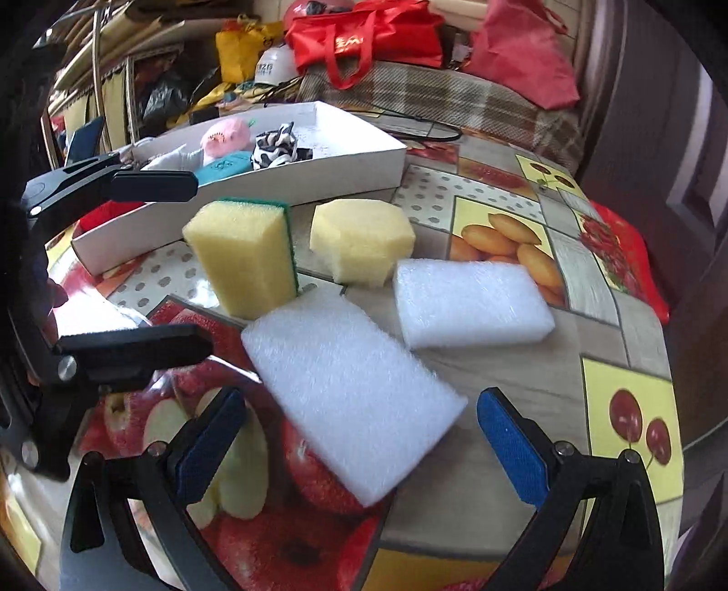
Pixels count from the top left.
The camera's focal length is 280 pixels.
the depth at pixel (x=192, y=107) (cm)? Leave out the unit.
69.0

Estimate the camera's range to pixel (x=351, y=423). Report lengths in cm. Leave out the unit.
9.3

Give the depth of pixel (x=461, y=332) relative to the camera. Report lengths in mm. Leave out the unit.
125

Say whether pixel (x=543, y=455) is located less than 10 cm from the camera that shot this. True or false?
true

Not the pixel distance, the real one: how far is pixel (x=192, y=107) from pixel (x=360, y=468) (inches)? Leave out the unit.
46.0

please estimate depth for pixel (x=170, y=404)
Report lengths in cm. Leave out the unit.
10.4

